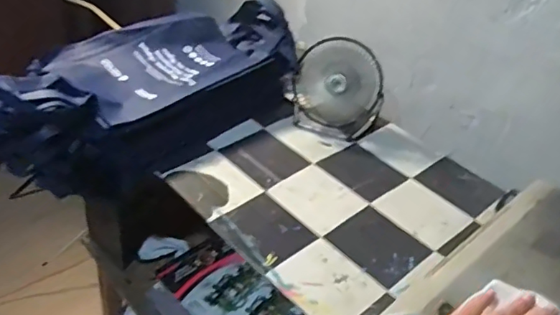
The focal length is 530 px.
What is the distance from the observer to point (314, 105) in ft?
3.910

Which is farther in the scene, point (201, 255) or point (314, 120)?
point (201, 255)

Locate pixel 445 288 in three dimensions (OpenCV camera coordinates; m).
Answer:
(0.173, 0.138, 0.561)

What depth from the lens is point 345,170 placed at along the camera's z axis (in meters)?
1.034

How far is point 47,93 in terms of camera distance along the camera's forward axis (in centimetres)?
89.3

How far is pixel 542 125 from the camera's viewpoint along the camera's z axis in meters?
1.052

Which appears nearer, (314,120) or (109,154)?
(109,154)

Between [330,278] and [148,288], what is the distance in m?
0.610

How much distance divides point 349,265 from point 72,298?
110.1cm

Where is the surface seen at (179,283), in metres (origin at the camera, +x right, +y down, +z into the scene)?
(-0.237, 0.296, 1.230)

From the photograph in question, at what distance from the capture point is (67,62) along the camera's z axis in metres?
1.068

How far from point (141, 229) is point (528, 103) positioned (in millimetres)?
916

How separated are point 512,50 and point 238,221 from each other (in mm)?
627

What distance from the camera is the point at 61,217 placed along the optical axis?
5.648 ft

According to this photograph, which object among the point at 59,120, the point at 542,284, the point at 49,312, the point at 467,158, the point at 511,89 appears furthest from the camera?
the point at 49,312

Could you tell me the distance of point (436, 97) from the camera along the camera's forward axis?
3.946 ft

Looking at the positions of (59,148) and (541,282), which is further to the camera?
(59,148)

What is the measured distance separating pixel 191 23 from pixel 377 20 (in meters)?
0.421

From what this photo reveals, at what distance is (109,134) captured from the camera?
0.921 meters

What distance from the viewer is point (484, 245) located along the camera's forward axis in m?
0.636

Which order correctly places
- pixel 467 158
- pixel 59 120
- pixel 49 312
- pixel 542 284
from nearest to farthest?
pixel 542 284
pixel 59 120
pixel 467 158
pixel 49 312

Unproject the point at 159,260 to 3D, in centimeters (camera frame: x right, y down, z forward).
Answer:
(-31.3, 26.7, 135.2)

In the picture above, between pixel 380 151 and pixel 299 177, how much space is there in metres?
0.206
